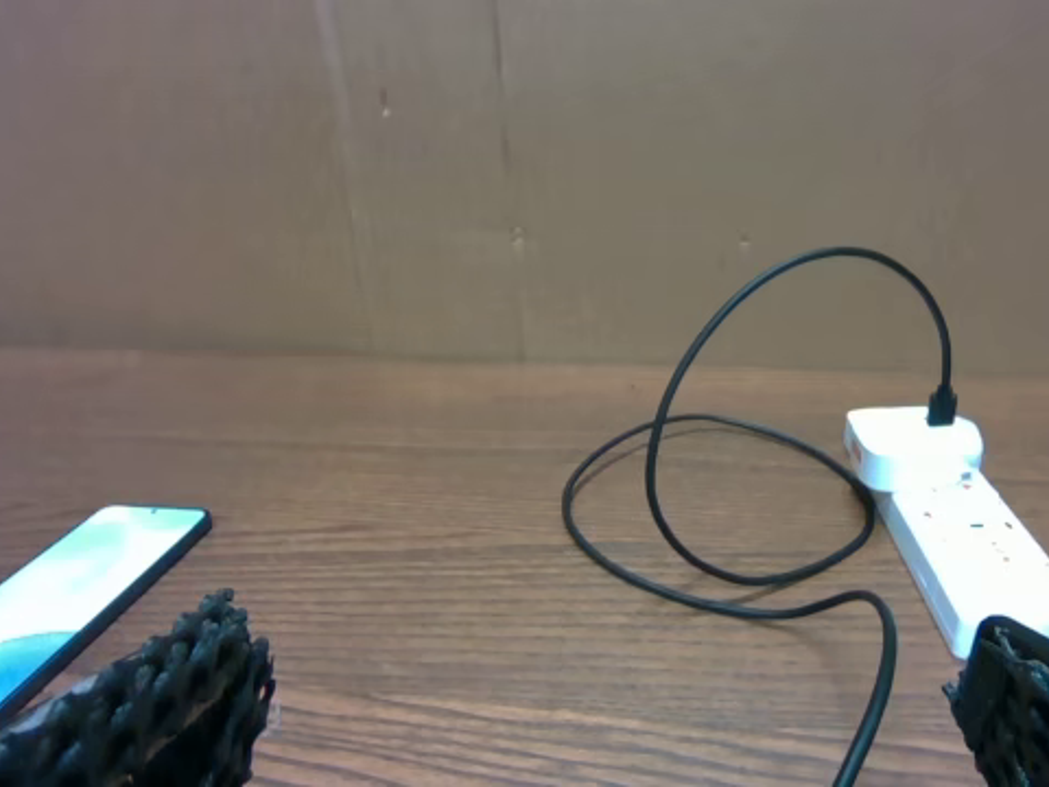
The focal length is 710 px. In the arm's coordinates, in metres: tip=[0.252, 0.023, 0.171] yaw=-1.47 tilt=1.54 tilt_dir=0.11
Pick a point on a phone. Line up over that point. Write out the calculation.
Phone: at (12, 641)
Spot straight below the gripper: below the picture
Gap right in the picture ≈ -0.299 m
Gap up in the picture ≈ 0.175 m
Picture right, in the arm's axes = (cos(yaw), sin(yaw)) = (cos(-1.47), sin(-1.47)) = (0.101, -0.995)
Picture up, in the arm's axes = (-sin(yaw), cos(yaw)) = (0.995, 0.101)
Move = gap right × picture right + gap up × picture up = -0.299 × (0.101, -0.995) + 0.175 × (0.995, 0.101) = (0.144, 0.315) m
New position = tip + move = (0.252, 0.023) + (0.144, 0.315) = (0.396, 0.338) m
Distance to move = √(0.144² + 0.315²) = 0.346 m
Lined up to begin with (within 0.02 m)? 0.346 ≥ 0.02, so no
